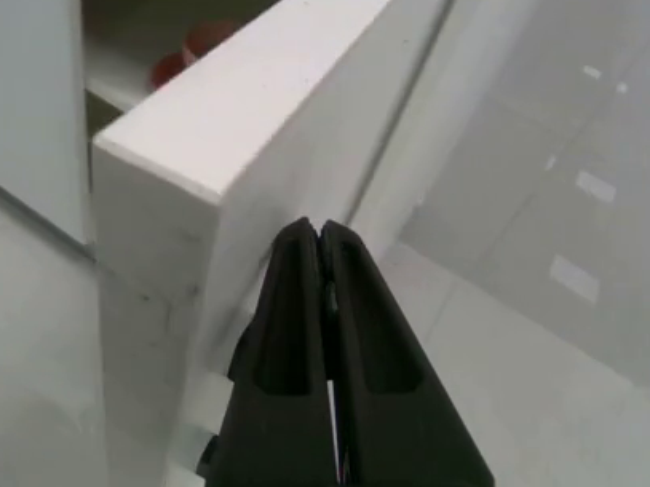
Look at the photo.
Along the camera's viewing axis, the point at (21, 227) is 92 cm out.
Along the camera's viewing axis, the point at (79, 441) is 71 cm out.
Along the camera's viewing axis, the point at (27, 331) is 80 cm out.
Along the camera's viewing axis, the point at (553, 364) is 103 cm out.
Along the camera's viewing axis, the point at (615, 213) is 96 cm out.
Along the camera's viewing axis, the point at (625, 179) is 93 cm out.
